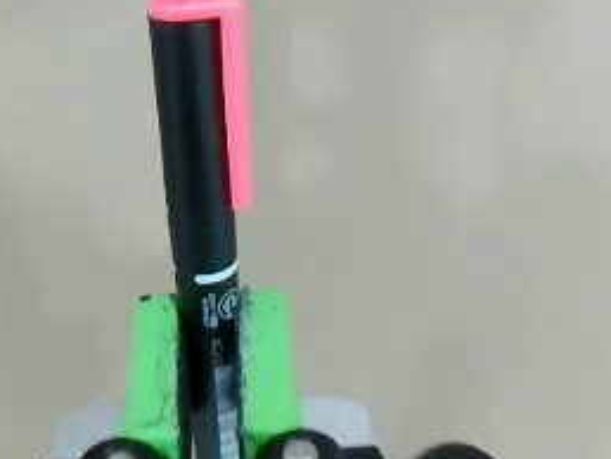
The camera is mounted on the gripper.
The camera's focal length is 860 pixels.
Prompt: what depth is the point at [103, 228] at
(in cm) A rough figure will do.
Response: 21 cm.

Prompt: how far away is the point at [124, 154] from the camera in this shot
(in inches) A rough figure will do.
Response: 8 in.

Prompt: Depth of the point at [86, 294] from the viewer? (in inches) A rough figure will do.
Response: 9 in.

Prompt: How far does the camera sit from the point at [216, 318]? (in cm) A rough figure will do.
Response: 13 cm.

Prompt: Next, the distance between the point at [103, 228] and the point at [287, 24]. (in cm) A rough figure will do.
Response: 7 cm.

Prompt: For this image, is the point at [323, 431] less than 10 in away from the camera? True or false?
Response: True.

